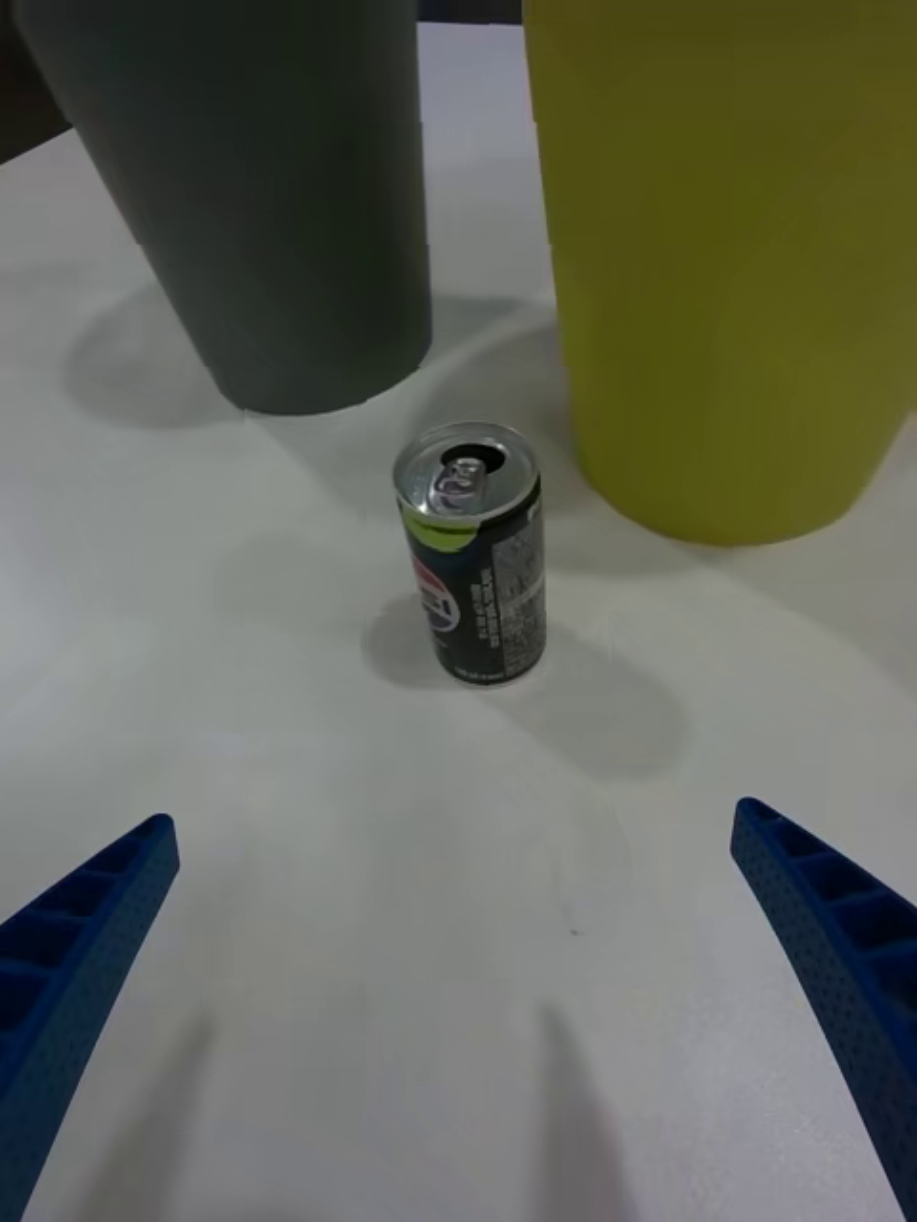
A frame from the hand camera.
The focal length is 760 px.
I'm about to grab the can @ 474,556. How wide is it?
To grasp the can @ 474,556, the gripper must open about 50 mm.
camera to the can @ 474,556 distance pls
The camera is separated from the can @ 474,556 by 262 mm.
